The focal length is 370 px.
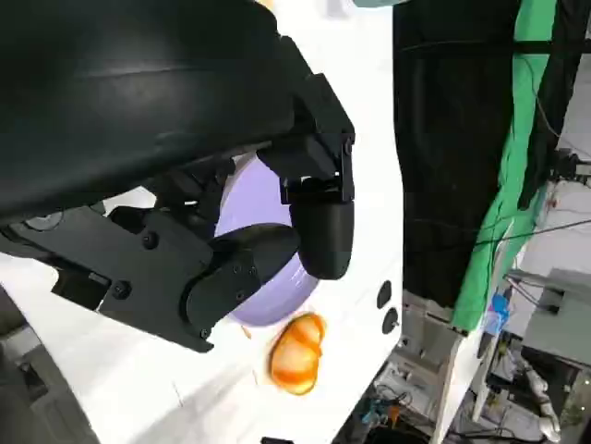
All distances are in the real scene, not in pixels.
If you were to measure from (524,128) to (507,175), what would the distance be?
11.9cm

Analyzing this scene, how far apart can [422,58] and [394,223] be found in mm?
406

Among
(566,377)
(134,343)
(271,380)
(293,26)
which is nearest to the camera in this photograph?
(134,343)

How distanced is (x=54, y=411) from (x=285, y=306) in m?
0.745

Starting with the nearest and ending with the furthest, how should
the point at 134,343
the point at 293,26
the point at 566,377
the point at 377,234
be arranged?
the point at 134,343, the point at 293,26, the point at 377,234, the point at 566,377

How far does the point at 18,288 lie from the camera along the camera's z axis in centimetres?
22.3

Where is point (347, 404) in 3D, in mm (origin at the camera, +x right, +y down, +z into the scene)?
(86, 331, 659)

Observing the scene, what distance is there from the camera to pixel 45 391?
787 mm

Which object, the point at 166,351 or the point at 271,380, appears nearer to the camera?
the point at 166,351

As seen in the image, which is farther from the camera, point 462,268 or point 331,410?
point 462,268

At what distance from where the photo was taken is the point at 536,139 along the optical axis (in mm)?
896

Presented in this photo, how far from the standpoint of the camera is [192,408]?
0.359 m

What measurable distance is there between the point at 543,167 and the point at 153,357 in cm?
104.4

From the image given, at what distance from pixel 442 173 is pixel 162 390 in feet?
2.439

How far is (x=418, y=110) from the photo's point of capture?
829 mm

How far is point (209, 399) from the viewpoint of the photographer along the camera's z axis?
37.6cm

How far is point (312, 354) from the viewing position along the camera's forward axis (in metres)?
0.443

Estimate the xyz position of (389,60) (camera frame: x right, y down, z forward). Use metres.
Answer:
(0.128, -0.236, 0.522)

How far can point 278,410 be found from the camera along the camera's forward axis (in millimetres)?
483

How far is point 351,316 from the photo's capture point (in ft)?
1.940

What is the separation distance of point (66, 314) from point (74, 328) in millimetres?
13

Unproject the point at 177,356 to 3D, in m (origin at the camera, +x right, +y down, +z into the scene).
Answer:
(-0.112, 0.122, 0.332)

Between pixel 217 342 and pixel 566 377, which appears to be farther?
pixel 566 377
